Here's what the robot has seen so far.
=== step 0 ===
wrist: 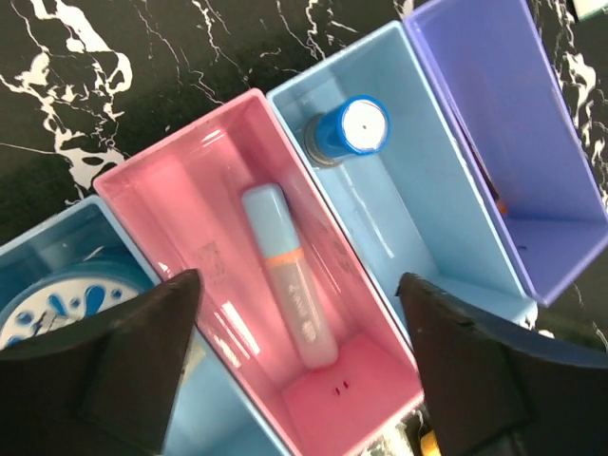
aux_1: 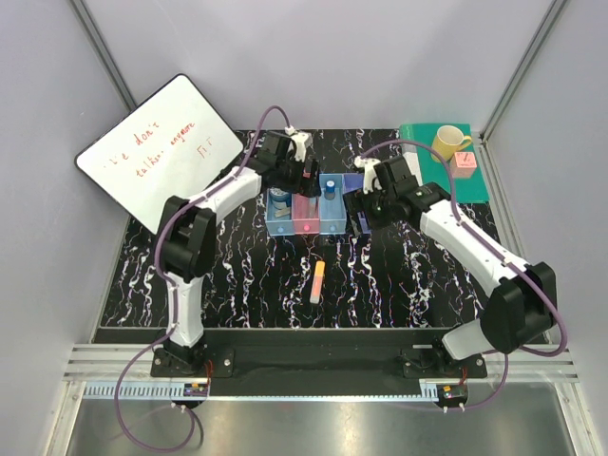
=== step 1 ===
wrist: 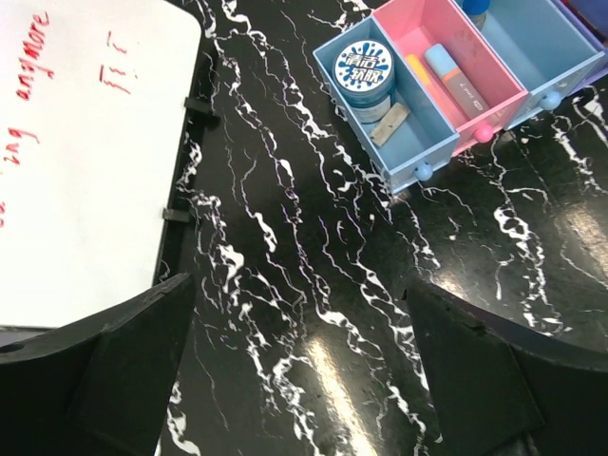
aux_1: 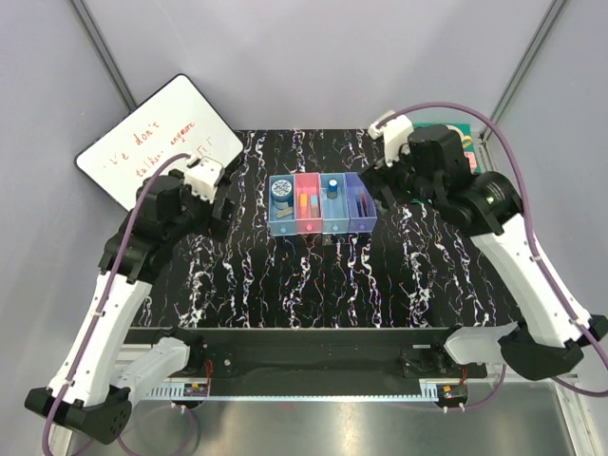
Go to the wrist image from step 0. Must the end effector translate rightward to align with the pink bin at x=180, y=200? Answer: Nope
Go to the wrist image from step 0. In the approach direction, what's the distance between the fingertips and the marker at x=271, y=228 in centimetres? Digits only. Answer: 5.4
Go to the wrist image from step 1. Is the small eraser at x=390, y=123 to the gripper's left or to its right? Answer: right
